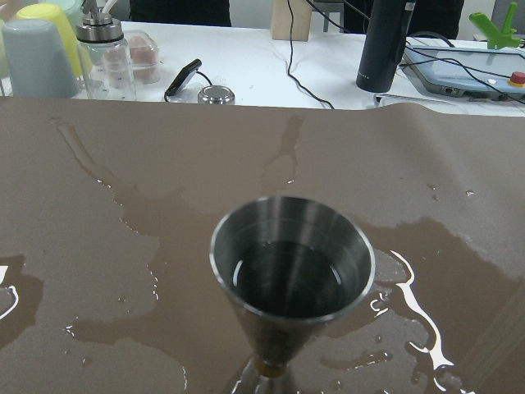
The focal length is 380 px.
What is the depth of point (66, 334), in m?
0.209
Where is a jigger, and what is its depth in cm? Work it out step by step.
Location: (294, 264)
Opposite edges: (236, 313), (338, 213)
Apparent size = sqrt((338 - 236)^2 + (313 - 213)^2) = 143 px
True size: about 4.5 cm
Distance from the camera = focal length * true size / apparent size = 380 * 4.5 / 143 = 12.0 cm
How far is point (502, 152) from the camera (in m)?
0.393
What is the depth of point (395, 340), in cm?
22.0
